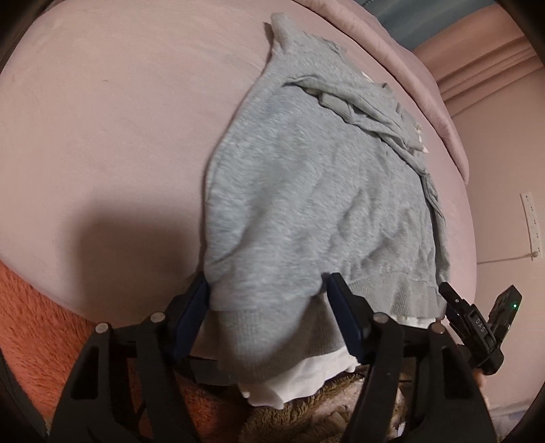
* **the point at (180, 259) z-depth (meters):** 0.102
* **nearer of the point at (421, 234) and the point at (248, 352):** point at (248, 352)
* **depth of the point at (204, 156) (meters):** 0.122
